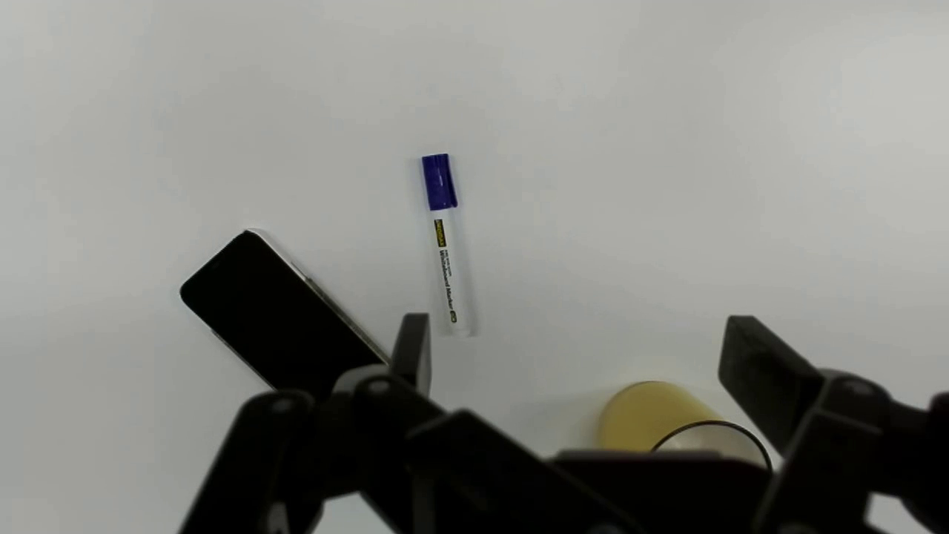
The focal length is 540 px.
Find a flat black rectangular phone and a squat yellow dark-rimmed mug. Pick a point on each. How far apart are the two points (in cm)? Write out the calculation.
Flat black rectangular phone: pixel (274, 312), depth ≈ 38.0 cm
Squat yellow dark-rimmed mug: pixel (646, 415), depth ≈ 37.8 cm
Gap across the image ≈ 26.8 cm
Depth gap = 38.0 − 37.8 = 0.2 cm
Total distance = √(gap across the image² + depth gap²) = √(26.8² + 0.2²) = 26.8 cm
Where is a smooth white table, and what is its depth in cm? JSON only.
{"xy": [816, 185], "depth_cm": 41.1}
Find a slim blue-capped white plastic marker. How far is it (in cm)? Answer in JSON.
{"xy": [447, 248], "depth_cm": 37.8}
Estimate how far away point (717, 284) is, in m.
0.419
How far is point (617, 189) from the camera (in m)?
0.396
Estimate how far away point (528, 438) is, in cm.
42.8
